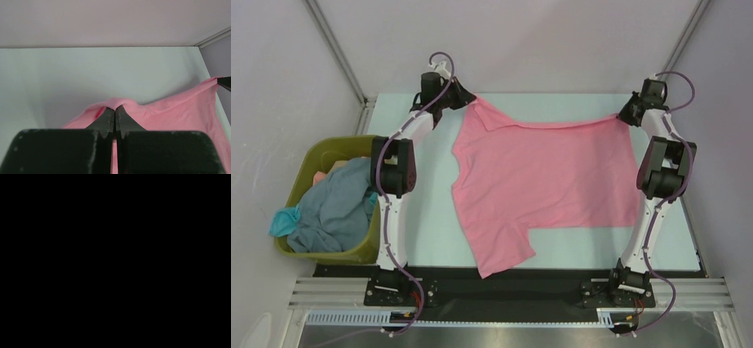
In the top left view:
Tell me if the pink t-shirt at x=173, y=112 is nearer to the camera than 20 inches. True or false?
true
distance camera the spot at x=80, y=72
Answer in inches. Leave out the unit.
10.6
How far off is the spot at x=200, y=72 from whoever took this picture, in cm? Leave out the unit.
61.6
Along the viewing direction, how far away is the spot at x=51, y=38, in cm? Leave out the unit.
22.2
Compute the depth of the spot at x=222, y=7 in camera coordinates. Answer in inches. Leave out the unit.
13.8
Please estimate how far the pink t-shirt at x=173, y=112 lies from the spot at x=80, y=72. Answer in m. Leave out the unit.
0.286
